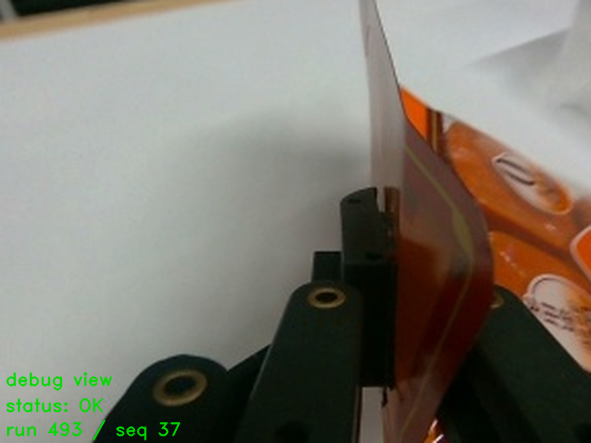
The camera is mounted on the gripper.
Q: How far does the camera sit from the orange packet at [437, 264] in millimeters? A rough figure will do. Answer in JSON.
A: {"answer_mm": 65}
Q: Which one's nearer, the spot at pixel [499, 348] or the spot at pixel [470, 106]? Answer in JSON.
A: {"answer": "spot at pixel [499, 348]"}
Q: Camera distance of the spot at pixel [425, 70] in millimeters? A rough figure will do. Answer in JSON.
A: {"answer_mm": 329}
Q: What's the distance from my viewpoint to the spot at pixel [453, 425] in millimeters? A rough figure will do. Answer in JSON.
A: {"answer_mm": 69}
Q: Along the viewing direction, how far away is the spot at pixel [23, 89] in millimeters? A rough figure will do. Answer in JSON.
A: {"answer_mm": 281}
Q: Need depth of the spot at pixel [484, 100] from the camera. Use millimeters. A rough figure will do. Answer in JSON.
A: {"answer_mm": 310}
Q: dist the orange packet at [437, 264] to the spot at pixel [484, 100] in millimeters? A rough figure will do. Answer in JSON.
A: {"answer_mm": 286}
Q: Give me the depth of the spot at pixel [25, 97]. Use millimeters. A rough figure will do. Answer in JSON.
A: {"answer_mm": 275}
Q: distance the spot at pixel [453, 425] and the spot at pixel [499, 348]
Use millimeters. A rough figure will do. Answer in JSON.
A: {"answer_mm": 18}
